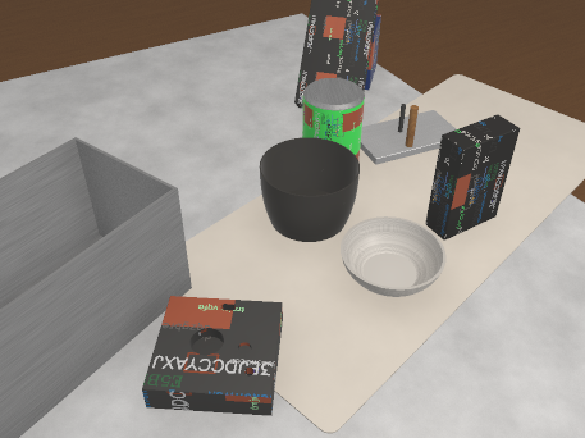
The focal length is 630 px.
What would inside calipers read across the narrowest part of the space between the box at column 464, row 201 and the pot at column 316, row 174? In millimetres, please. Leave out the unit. 82
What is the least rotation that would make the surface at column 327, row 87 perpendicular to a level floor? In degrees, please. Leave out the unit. 90
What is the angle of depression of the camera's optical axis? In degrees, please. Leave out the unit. 41
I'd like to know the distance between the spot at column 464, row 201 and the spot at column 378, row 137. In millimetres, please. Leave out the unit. 204
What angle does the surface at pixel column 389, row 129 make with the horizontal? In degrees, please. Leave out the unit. 0
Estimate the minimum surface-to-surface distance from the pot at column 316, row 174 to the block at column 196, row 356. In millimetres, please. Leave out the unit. 108
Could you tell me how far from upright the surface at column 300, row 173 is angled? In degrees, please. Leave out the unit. 10
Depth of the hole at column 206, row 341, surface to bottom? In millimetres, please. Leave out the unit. 12
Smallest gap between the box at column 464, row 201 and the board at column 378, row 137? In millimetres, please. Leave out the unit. 116
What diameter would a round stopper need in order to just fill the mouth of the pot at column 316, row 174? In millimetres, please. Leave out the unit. 108
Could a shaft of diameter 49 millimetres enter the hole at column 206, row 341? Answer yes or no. No.
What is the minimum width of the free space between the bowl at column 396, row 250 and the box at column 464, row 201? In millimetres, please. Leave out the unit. 32
